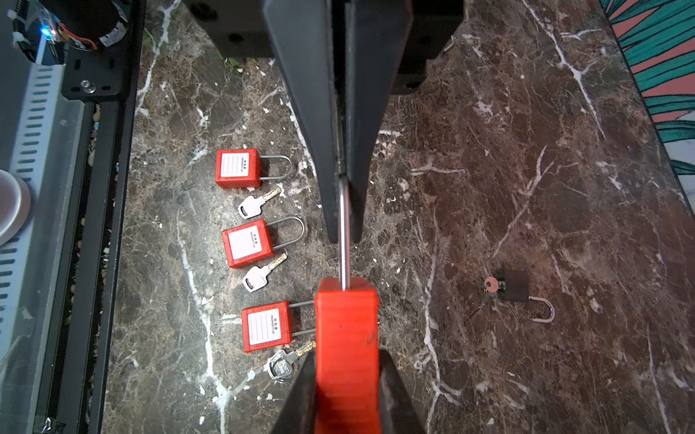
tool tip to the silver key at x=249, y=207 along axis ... 0.206m
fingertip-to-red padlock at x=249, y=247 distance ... 0.196m
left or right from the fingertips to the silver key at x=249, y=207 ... left
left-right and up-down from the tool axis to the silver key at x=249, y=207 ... left by 0.109m, then down by 0.028m
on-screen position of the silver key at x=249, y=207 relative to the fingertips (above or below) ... above
